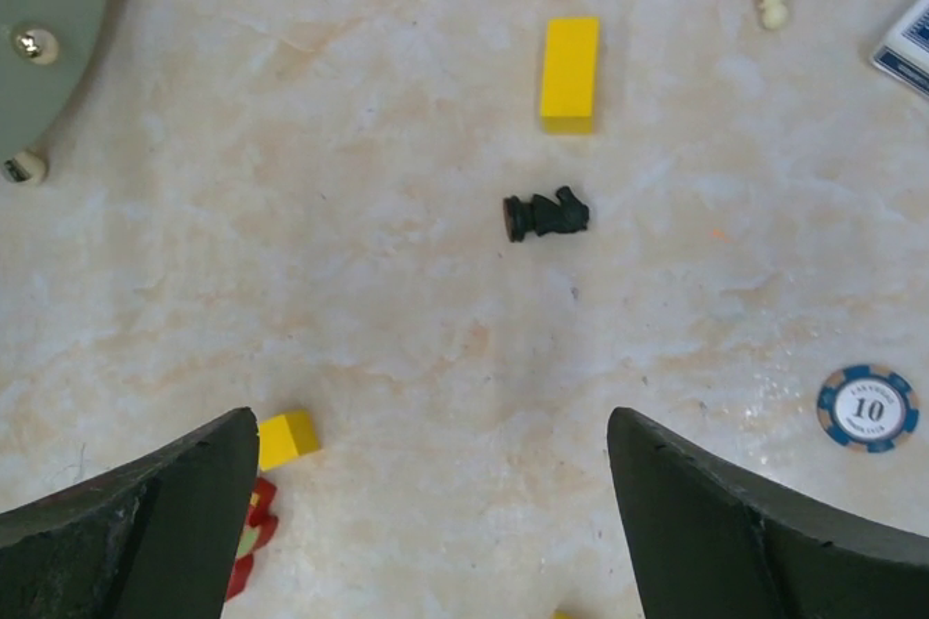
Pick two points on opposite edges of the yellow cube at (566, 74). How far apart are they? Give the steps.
Physical span ≈ 2.5 cm
Edge pixels: (544, 73), (595, 76)
Span in the image = √((595 − 544)² + (76 − 73)²) = 51 px
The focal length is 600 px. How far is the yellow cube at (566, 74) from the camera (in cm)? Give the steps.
Distance = focal length × physical span / span in the image = 600 × 2.5 / 51 = 29.4 cm
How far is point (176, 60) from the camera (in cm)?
38.4
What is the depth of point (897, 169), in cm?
27.3
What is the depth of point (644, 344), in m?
0.299
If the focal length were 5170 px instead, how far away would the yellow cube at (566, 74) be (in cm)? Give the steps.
Distance = focal length × physical span / span in the image = 5170 × 2.5 / 51 = 253.4 cm
